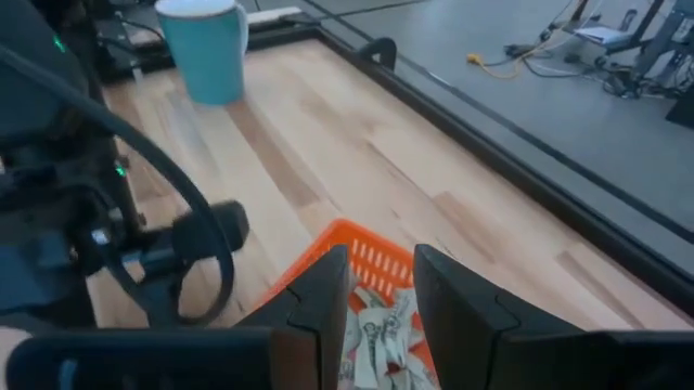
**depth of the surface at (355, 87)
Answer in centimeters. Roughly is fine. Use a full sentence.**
In this image, the depth of the surface at (355, 87) is roughly 53 cm.

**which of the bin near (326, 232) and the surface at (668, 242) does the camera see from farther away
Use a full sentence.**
When the bin near (326, 232) and the surface at (668, 242) are compared by camera distance, the farther is the surface at (668, 242).

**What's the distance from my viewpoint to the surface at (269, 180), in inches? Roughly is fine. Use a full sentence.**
Looking through the camera, the surface at (269, 180) is about 15 in away.

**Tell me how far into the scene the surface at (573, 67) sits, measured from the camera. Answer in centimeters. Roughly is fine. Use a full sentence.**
The surface at (573, 67) appears at a camera distance of 257 cm.

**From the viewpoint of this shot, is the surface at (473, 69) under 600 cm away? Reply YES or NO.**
YES

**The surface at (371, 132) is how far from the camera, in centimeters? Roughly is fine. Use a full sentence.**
The estimated depth of the surface at (371, 132) from the camera is 45 cm.

